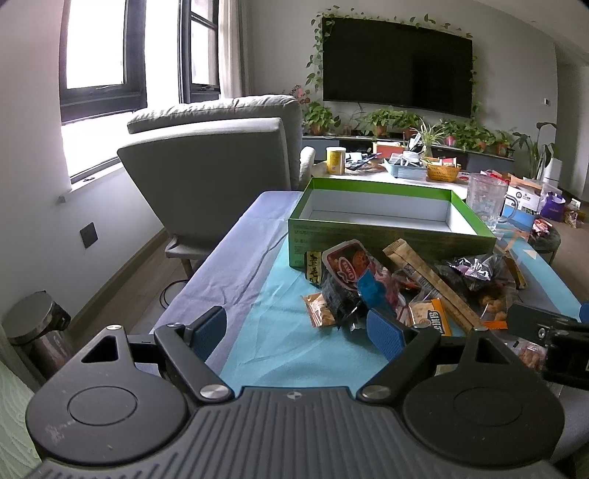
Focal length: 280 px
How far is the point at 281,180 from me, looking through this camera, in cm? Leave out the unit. 82
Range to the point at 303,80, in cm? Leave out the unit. 240
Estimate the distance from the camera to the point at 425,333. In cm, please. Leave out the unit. 9
